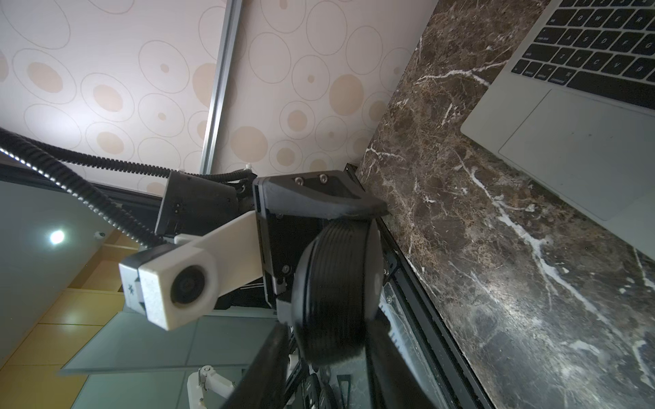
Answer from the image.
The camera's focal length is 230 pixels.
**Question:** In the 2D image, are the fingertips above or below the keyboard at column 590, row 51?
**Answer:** below

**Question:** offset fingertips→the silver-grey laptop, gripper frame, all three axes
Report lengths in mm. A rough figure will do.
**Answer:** right by 267 millimeters, up by 54 millimeters, forward by 213 millimeters

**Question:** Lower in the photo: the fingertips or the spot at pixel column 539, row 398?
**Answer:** the spot at pixel column 539, row 398

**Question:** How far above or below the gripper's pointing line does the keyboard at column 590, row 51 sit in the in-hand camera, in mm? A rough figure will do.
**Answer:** up by 115 millimeters

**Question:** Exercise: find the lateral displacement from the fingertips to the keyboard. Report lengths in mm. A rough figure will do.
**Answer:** right by 288 millimeters

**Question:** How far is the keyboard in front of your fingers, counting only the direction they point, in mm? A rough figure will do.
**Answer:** approx. 234 millimeters

